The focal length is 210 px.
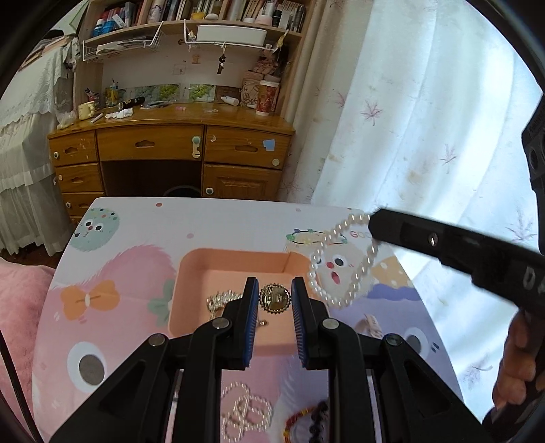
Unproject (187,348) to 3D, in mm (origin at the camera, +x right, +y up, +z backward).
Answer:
(-33, -46, -68)

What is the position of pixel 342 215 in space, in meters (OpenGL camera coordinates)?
(0.168, 0.037, -0.479)

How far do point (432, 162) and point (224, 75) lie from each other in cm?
116.0

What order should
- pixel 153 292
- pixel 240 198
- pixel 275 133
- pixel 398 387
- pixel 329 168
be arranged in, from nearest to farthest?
pixel 398 387, pixel 153 292, pixel 329 168, pixel 275 133, pixel 240 198

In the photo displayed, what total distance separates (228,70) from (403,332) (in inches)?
53.39

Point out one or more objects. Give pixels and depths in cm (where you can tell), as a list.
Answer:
- red beaded bracelet (300, 423)
- open peach-coloured plastic tray (235, 264): 28.8 cm
- white pearl-bead bracelet (344, 262)
- cartoon-print counter (143, 235): 30.9 cm

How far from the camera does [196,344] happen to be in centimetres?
6.5

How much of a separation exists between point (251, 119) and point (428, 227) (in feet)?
2.844

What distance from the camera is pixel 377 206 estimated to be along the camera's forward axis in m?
0.474

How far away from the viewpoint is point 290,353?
21.8cm

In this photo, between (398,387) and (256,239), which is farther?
(256,239)

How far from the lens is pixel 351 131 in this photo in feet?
1.472

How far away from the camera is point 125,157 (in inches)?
26.58

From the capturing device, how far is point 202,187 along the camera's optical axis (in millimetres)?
863

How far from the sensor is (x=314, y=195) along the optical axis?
1.975ft

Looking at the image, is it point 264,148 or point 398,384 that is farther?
point 264,148

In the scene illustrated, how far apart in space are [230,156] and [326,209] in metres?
0.484

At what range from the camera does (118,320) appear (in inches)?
7.71
